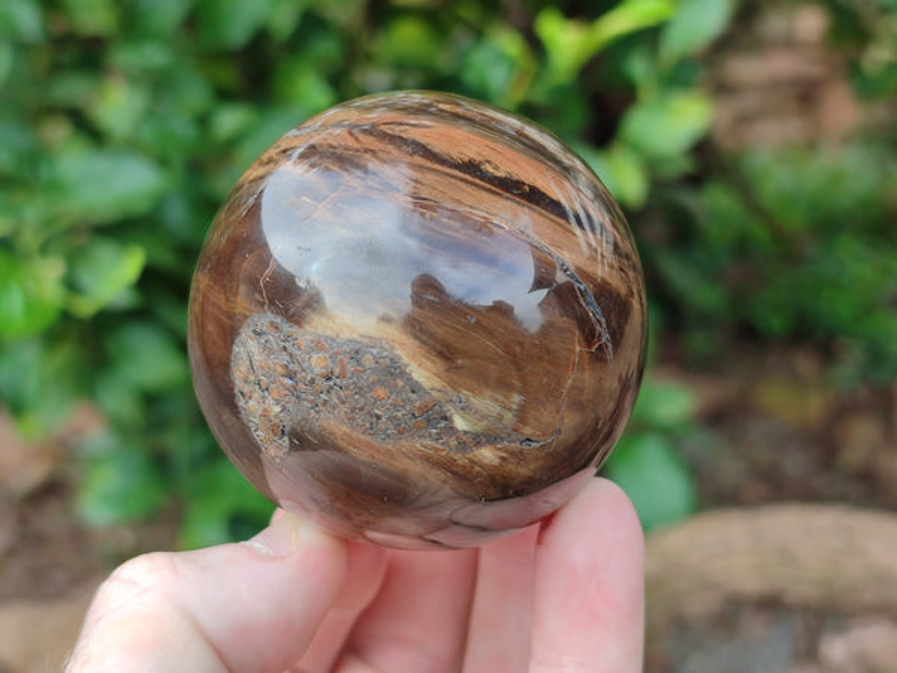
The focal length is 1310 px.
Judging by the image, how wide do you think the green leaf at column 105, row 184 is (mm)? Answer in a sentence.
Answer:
To grasp the green leaf at column 105, row 184, the gripper must open about 24 mm.
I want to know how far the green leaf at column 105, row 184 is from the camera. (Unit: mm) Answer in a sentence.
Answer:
Relative to the camera, the green leaf at column 105, row 184 sits at a depth of 422 mm.
